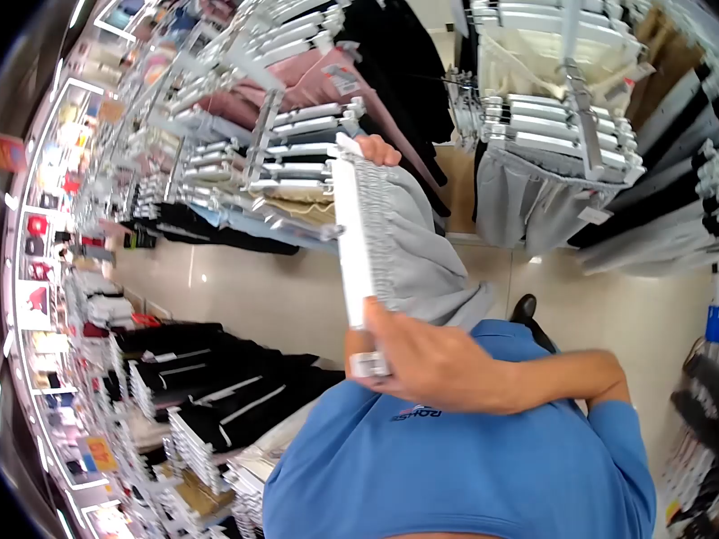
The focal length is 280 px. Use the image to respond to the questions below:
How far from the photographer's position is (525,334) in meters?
0.463

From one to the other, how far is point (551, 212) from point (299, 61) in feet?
2.187

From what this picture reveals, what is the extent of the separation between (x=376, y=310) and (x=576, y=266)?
1.355 metres

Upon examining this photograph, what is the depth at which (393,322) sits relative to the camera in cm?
23.2

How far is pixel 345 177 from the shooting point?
12.20 inches

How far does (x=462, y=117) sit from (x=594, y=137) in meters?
0.569

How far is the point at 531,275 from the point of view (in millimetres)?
1320

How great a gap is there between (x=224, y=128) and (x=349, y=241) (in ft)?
2.130

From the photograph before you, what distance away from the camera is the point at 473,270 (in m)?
1.392

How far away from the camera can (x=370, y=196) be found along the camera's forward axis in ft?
1.065

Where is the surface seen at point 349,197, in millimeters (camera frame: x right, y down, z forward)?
(-11, -81, 303)

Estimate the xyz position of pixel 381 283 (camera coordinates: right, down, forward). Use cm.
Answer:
(2.5, 1.5, 30.9)

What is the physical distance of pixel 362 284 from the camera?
0.883 feet

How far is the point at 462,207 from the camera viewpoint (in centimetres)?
130.9

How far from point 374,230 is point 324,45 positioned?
386mm

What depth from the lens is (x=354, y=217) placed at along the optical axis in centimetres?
29.6

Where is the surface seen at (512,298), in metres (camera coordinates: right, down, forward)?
(0.834, 0.161, 1.340)

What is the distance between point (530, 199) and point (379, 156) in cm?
45.8
